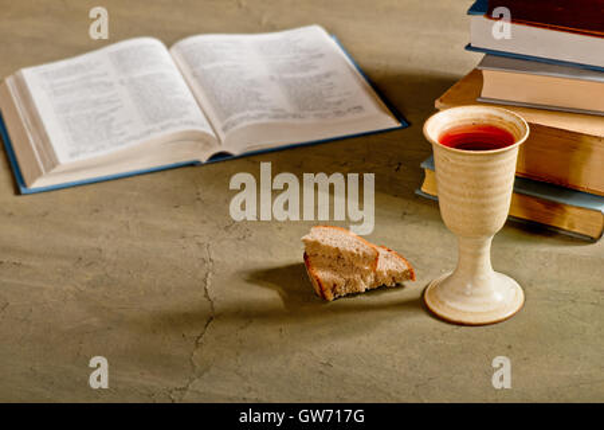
(1) The piece of bread seen at (349,264) — depth?
Solution: ~41.2 inches
(2) How far is the chalice base from me, looking through this camera?
Solution: ~40.1 inches
(3) What's the front-to-back distance from the ceramic chalice seen at (475,208) to pixel (104,199), relative to the camera?
Solution: ~9.2 inches
(4) How much distance separates the camera from pixel (134,67)?
Solution: ~52.6 inches
(5) How much is the distance from the chalice base seen at (474,304) to the piece of bread seen at (349,264)?
Solution: ~4.1 inches
(6) Depth to pixel (585,153), please.
Solution: ~42.5 inches
(7) Let me know the depth of pixel (230,246).
Solution: ~44.0 inches
